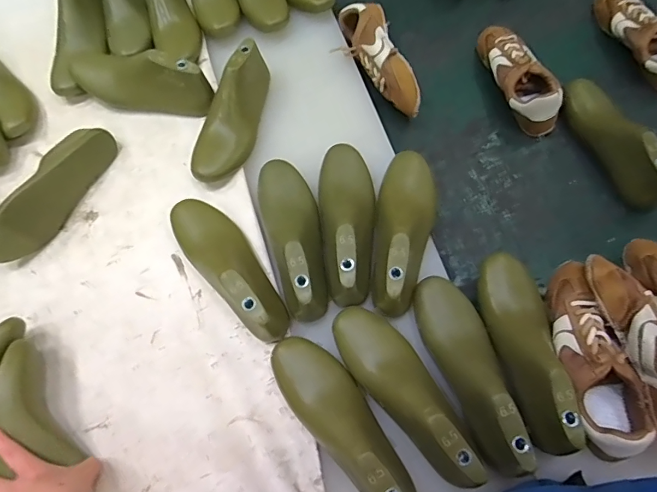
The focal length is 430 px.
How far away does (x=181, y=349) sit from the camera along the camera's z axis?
577 mm

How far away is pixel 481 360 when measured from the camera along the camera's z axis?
1.630ft

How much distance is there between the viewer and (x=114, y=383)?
1.860ft

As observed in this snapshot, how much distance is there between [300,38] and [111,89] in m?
0.32

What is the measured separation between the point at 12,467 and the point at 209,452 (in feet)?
0.68

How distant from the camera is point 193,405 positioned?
1.814 feet

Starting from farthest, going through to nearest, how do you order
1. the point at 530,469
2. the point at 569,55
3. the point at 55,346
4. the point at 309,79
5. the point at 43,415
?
1. the point at 569,55
2. the point at 309,79
3. the point at 55,346
4. the point at 43,415
5. the point at 530,469

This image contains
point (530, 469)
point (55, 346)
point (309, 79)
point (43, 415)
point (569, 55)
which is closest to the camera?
point (530, 469)

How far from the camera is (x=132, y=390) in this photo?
56.4 cm

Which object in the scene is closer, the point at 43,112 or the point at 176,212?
the point at 176,212

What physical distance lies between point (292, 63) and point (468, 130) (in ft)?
1.05

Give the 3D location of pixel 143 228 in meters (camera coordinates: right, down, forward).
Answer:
(-0.272, -0.026, 0.635)

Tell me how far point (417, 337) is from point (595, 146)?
442 millimetres

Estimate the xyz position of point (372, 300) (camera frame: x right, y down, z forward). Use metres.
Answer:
(0.059, 0.073, 0.576)

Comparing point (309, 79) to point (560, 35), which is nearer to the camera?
point (309, 79)

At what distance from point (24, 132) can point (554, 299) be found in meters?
0.83

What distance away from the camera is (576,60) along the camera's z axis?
0.82 meters

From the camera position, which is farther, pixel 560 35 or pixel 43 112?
pixel 560 35

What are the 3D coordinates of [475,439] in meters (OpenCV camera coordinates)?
(0.171, 0.225, 0.501)

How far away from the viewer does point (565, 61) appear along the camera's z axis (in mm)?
823

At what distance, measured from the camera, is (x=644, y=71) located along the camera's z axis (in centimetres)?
75.0

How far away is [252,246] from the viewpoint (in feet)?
2.00

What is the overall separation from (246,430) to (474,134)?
22.82 inches
